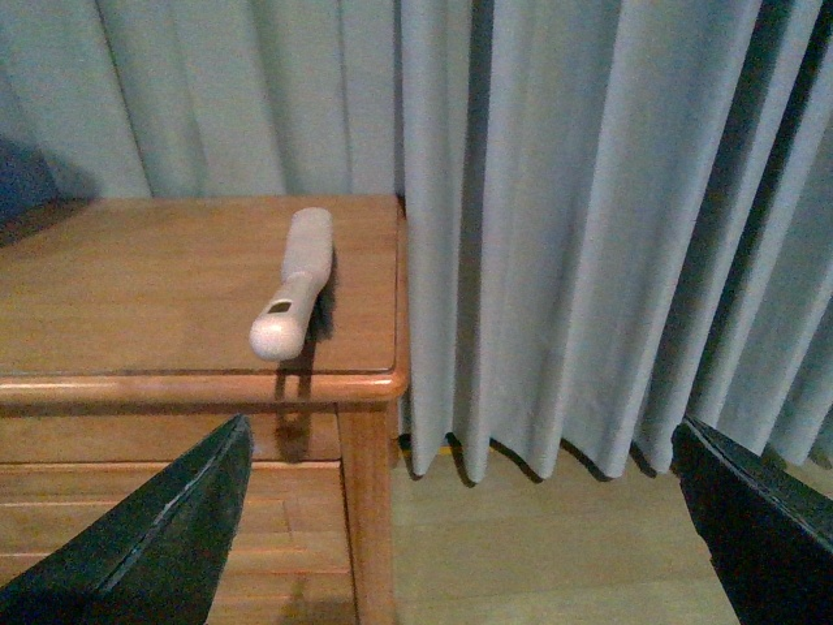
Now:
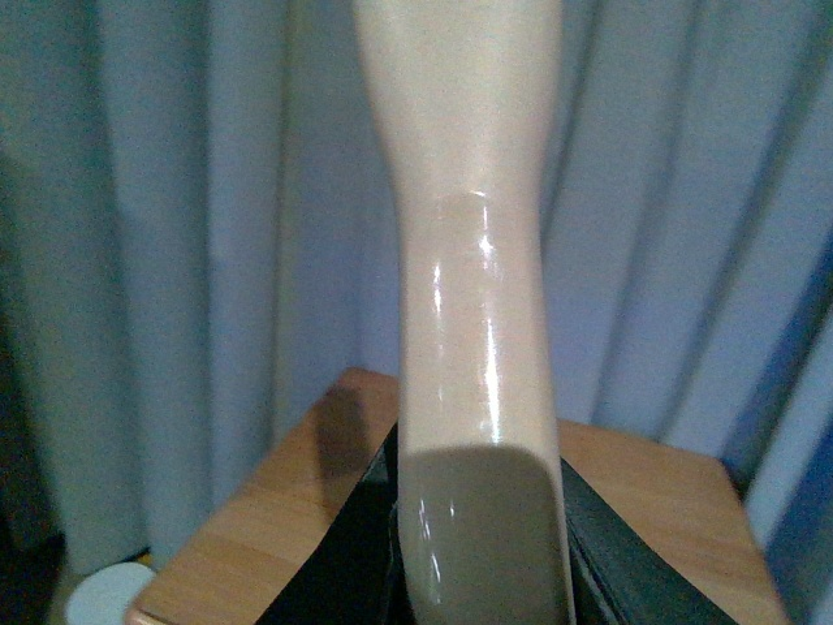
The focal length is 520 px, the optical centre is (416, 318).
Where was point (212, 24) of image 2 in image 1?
out of view
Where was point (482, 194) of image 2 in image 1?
moved
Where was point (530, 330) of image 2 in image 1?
moved
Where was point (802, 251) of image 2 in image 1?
out of view
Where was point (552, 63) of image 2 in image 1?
moved
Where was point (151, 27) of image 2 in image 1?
out of view
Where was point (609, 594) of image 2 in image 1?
on the gripper
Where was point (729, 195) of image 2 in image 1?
out of view
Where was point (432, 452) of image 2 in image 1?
moved
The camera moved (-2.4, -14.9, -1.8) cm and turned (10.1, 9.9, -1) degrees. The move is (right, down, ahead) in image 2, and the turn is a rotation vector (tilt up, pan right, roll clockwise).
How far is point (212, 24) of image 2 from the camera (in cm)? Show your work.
Same point in image 1: out of view, so can't triangulate
Depth by eye ≈ 50.7 cm
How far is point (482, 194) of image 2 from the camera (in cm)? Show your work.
Same point in image 1: it moved, so can't triangulate
Depth by eye ≈ 8.2 cm
